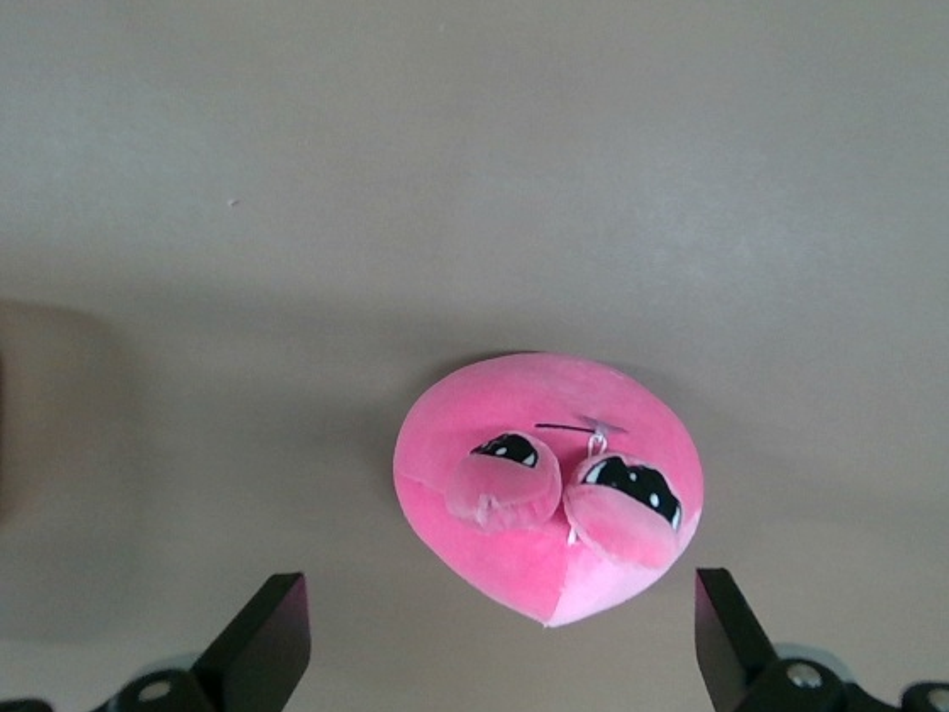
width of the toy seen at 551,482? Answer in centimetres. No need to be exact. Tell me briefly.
The width of the toy seen at 551,482 is 16 cm.

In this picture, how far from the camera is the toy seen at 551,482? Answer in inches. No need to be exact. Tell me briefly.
The range from the camera to the toy seen at 551,482 is 11 in.

